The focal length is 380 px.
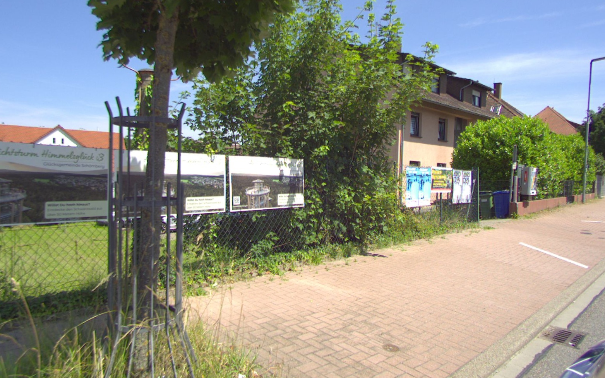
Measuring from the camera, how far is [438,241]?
8473 mm

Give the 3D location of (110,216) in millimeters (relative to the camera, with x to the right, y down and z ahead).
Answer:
(-1994, 272, 3836)

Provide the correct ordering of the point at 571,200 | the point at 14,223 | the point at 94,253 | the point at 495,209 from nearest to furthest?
the point at 14,223 < the point at 94,253 < the point at 495,209 < the point at 571,200

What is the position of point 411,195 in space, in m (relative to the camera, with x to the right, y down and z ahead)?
(2.34, 0.13, 8.59)

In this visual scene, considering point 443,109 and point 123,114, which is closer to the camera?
point 123,114

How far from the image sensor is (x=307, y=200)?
20.1 ft

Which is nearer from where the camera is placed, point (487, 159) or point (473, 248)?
point (473, 248)

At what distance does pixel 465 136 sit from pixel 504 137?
1839 millimetres

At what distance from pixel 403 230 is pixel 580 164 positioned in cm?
2144

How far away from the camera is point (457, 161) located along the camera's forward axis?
1844 cm

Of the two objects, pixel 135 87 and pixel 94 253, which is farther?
pixel 94 253

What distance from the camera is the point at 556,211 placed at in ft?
55.7

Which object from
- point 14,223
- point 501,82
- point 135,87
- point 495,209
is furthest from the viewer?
point 501,82

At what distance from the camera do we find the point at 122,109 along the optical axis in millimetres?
2044

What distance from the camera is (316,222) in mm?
6209

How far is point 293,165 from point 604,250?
7102mm

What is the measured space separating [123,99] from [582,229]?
1337 centimetres

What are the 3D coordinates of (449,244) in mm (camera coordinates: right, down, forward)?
(2967, 1087, 8134)

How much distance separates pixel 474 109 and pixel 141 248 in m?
21.8

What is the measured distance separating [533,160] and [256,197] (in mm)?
14990

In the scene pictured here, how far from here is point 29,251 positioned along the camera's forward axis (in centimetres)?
1558

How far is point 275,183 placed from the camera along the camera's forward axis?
5.47 meters

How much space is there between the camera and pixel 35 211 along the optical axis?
3216 mm
